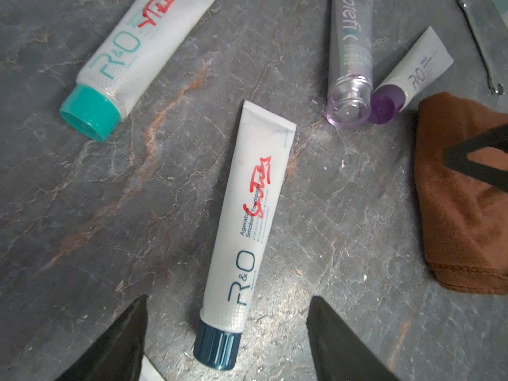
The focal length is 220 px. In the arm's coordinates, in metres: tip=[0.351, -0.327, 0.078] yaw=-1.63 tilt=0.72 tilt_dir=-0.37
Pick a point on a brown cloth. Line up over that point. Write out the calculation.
Brown cloth: at (480, 225)
Where the gripper would land: (209, 296)
Offset right in the image ≈ 0.249 m
Offset up in the image ≈ 0.042 m
Image right, in the arm's axes = (cos(yaw), sin(yaw)) = (cos(-1.63), sin(-1.63)) = (-0.059, -0.998)
Image up, in the arm's axes = (-sin(yaw), cos(yaw)) = (0.998, -0.059)
Move = offset right × image right + offset up × image up = 0.249 × (-0.059, -0.998) + 0.042 × (0.998, -0.059) = (0.027, -0.251) m
Goal = tip + move = (0.351, -0.327) + (0.027, -0.251) = (0.378, -0.578) m
Length of the move = √(0.027² + (-0.251)²) = 0.252 m
Lined up before the move (within 0.02 m)? 0.252 ≥ 0.02, so no
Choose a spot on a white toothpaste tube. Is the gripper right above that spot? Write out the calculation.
White toothpaste tube: at (427, 60)
Where the gripper would land: (209, 296)
Offset right in the image ≈ 0.247 m
Offset up in the image ≈ 0.213 m
Image right, in the arm's axes = (cos(yaw), sin(yaw)) = (cos(-1.63), sin(-1.63)) = (-0.059, -0.998)
Image up, in the arm's axes = (-sin(yaw), cos(yaw)) = (0.998, -0.059)
Move = offset right × image right + offset up × image up = 0.247 × (-0.059, -0.998) + 0.213 × (0.998, -0.059) = (0.198, -0.259) m
Goal = tip + move = (0.351, -0.327) + (0.198, -0.259) = (0.549, -0.586) m
Length of the move = √(0.198² + (-0.259)²) = 0.326 m
Lined up (within 0.02 m)? 0.326 ≥ 0.02, so no
